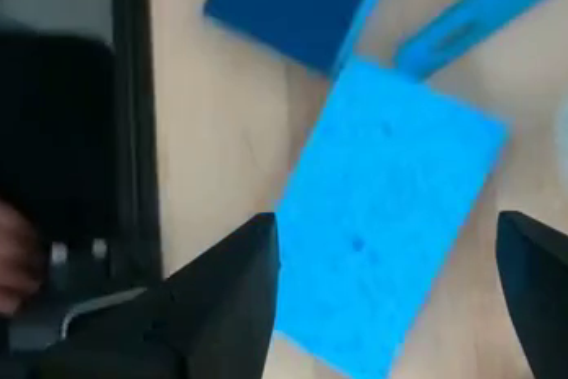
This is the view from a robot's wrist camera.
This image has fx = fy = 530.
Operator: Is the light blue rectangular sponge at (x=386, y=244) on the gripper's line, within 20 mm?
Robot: No.
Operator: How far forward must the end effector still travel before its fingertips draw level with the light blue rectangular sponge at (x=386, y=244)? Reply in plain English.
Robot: The fingertips would draw level with the light blue rectangular sponge at (x=386, y=244) after a forward move of 67 mm.
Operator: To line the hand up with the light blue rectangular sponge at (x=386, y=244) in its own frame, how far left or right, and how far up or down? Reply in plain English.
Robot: Aligning the claw with the light blue rectangular sponge at (x=386, y=244) in the gripper frame takes 1 mm right and 39 mm down.
